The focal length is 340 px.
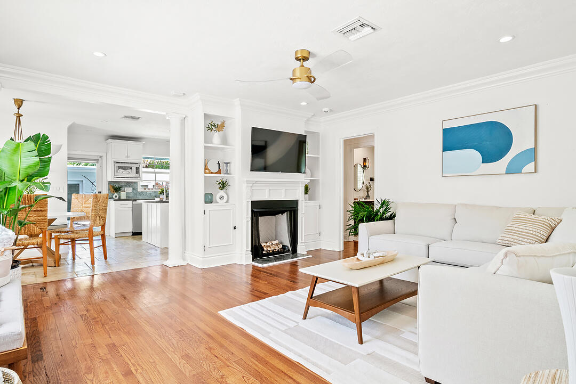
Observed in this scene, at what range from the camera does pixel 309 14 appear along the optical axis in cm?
251

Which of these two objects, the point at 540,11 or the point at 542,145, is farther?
the point at 542,145

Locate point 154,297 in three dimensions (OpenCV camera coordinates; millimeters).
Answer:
(-1311, 1040, 3311)

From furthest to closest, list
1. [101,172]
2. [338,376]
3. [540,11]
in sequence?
[101,172], [540,11], [338,376]

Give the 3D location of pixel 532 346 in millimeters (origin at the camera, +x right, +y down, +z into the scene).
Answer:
(1005, 639, 1384)

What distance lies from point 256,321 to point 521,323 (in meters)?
1.84

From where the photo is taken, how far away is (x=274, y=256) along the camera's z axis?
207 inches

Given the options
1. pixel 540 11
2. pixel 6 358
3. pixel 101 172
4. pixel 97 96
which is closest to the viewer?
pixel 6 358

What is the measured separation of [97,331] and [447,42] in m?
3.75

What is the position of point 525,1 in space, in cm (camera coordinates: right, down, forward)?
(167, -133, 236)

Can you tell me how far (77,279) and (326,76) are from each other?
377 centimetres

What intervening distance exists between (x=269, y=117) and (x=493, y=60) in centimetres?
300

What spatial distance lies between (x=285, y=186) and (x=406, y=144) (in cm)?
194

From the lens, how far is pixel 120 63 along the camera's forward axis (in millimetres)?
3430

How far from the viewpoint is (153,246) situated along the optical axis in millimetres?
6223

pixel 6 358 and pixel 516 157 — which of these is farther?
pixel 516 157

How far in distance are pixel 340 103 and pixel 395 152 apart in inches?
43.7

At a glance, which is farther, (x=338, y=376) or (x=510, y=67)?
(x=510, y=67)

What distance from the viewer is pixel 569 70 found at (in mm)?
3451

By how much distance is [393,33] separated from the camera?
2.82 m

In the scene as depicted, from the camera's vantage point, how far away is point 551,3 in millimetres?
2371

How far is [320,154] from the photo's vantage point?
6160 millimetres

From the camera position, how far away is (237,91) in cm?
441
